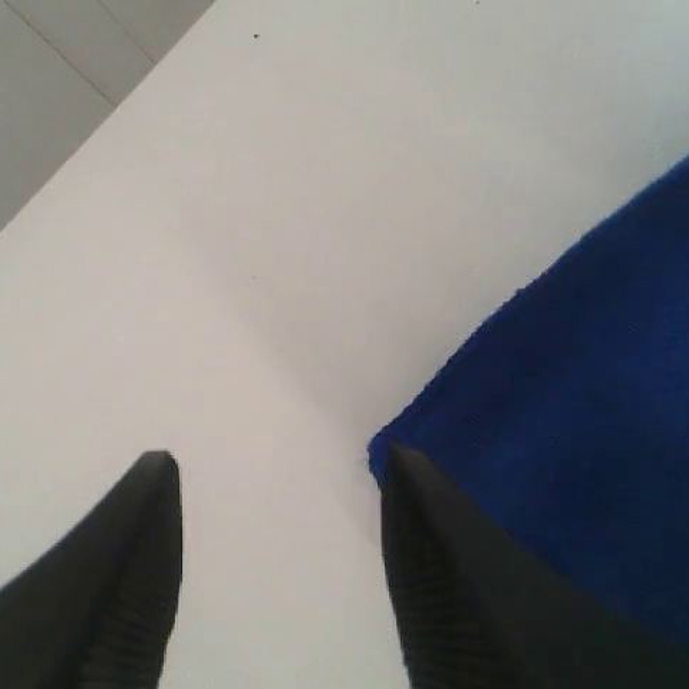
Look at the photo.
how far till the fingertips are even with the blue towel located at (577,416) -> 2.3 inches
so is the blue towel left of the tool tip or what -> no
